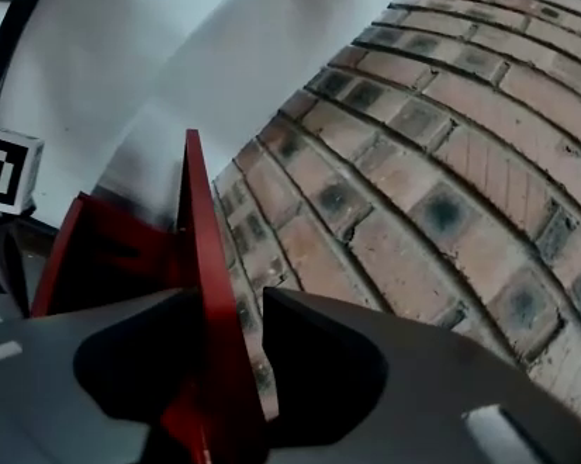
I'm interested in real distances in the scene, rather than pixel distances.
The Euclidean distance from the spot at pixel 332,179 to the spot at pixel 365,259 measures 94 millimetres.
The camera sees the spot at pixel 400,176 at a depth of 201 millimetres.
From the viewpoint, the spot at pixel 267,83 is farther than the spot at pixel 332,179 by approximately 43 millimetres.
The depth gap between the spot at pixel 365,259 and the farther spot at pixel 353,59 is 65 millimetres.
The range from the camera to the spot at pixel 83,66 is 206 millimetres.
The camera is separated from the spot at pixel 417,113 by 203 millimetres.
